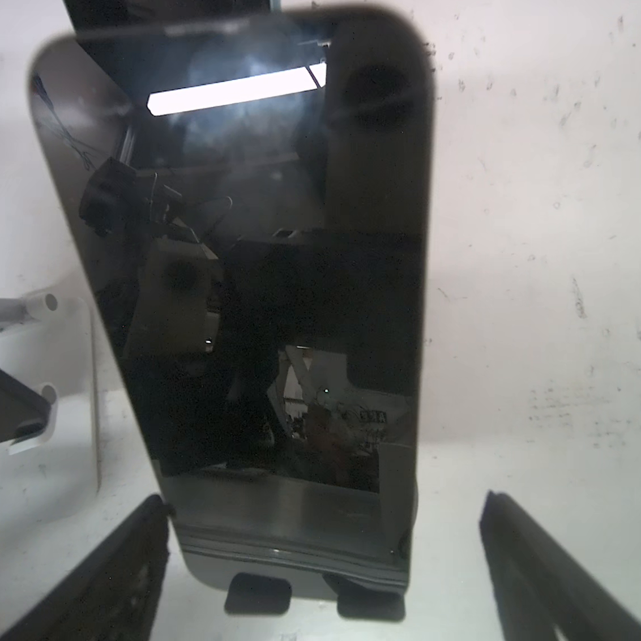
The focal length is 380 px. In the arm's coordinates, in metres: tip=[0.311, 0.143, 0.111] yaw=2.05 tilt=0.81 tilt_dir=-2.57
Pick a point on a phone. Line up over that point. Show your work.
Phone: at (238, 139)
Where the gripper would land: (344, 476)
Error right in the picture ≈ -0.010 m
Error up in the picture ≈ 0.061 m
Picture right, in the arm's axes = (cos(yaw), sin(yaw)) = (cos(2.05), sin(2.05)) = (-0.461, 0.887)
Picture up, in the arm's axes = (-sin(yaw), cos(yaw)) = (-0.887, -0.461)
Move = error right × picture right + error up × picture up = -0.010 × (-0.461, 0.887) + 0.061 × (-0.887, -0.461) = (-0.049, -0.037) m
Goal = tip + move = (0.311, 0.143) + (-0.049, -0.037) = (0.262, 0.106) m
Length of the move = √((-0.049)² + (-0.037)²) = 0.061 m
Lined up before moving (within 0.02 m)? 0.061 ≥ 0.02, so no
